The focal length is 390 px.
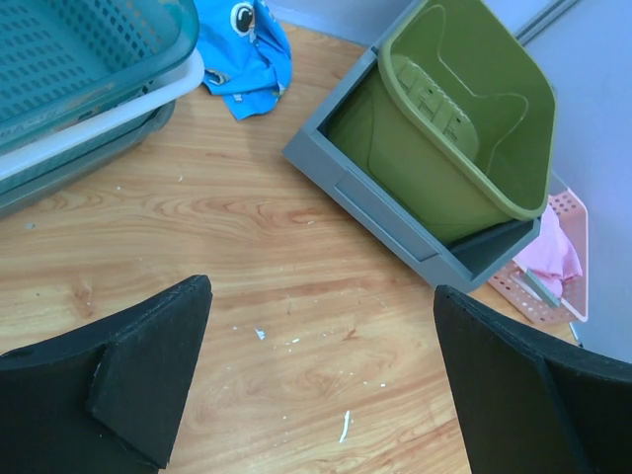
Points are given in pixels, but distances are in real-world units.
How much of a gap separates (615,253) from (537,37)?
485 mm

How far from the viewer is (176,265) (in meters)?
0.387

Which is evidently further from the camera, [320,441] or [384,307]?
[384,307]

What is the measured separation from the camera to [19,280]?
314mm

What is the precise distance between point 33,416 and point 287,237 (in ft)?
1.347

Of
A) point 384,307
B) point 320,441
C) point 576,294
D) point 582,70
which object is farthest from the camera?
point 582,70

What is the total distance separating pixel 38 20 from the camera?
15.50 inches

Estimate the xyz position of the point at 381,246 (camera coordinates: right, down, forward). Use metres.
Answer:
(0.084, 0.008, 0.548)

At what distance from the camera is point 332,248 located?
500 mm

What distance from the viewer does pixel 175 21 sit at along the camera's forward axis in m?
0.341

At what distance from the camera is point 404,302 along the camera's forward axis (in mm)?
530

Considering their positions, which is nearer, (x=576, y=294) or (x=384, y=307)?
(x=384, y=307)

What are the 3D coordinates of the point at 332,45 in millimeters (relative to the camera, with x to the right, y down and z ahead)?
(18, -338, 666)

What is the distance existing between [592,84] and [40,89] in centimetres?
90.6

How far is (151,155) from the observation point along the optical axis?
417 millimetres

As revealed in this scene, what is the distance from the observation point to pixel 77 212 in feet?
1.171

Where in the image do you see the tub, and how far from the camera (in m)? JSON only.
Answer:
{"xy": [464, 110], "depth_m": 0.732}

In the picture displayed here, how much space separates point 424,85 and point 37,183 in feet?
2.068
